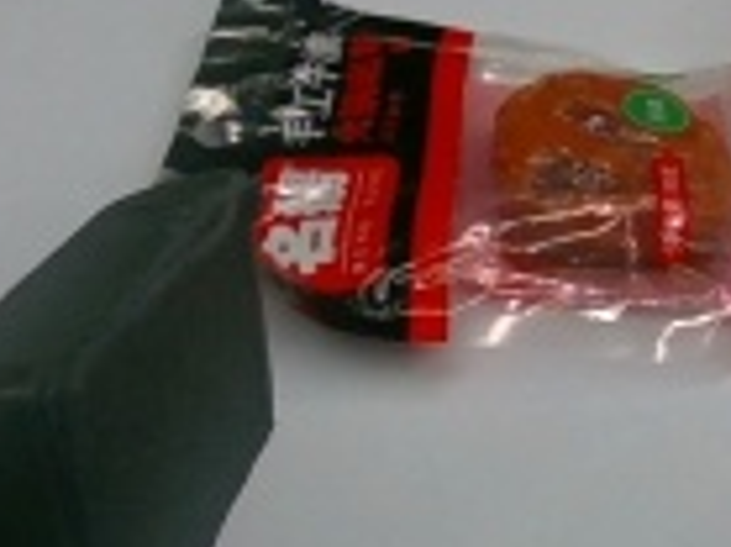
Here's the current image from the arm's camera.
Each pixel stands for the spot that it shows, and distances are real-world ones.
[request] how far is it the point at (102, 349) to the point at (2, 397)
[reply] approximately 0.7 centimetres
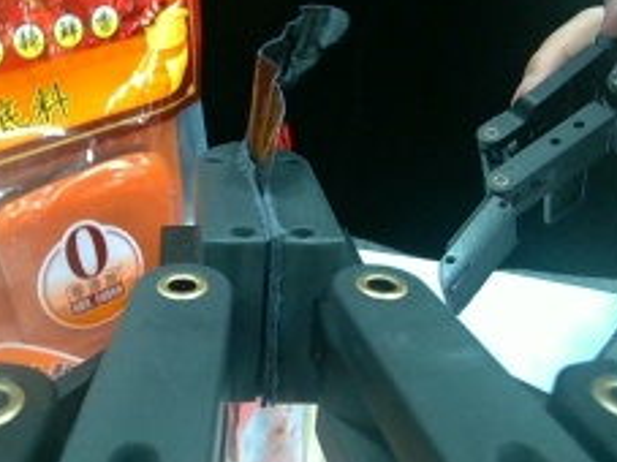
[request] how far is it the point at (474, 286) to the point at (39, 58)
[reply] approximately 16.3 centimetres
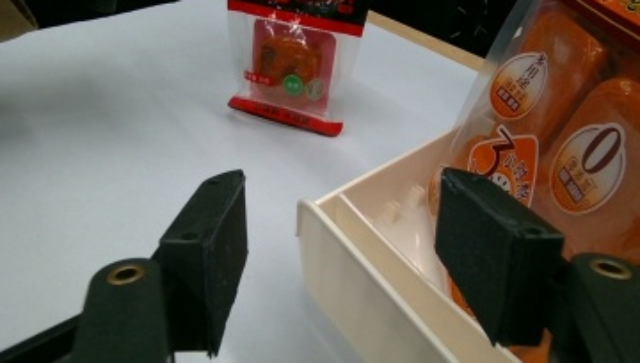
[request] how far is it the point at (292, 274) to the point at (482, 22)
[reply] approximately 192.6 centimetres
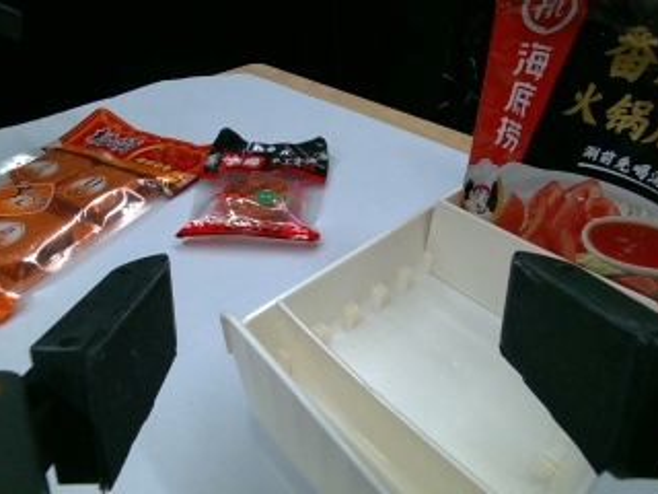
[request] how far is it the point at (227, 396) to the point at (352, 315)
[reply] approximately 8.6 centimetres
